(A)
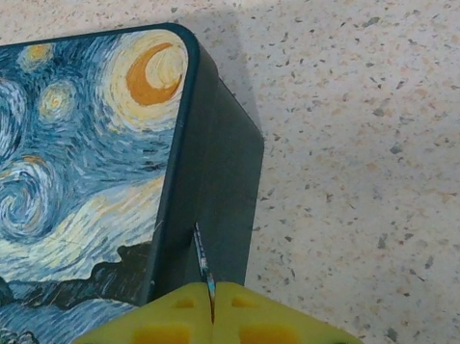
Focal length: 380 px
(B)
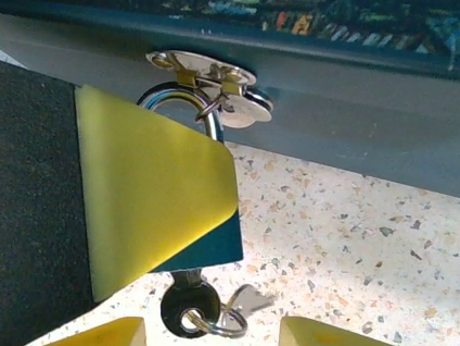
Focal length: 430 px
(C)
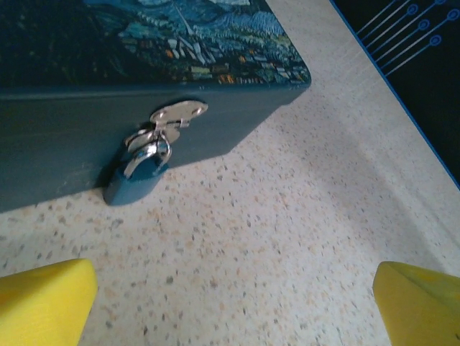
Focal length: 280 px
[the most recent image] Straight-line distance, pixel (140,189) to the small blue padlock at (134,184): 10 millimetres.
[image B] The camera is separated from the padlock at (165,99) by 98 millimetres.
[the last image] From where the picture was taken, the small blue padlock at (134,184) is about 121 millimetres away.
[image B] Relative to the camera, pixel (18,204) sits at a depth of 62 millimetres.
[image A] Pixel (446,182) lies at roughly 142 millimetres from the camera.
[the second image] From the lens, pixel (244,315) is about 162 millimetres away.
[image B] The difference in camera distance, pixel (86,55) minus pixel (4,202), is 48 millimetres.
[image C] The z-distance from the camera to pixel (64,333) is 79 millimetres.
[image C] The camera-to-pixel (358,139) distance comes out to 334 millimetres.
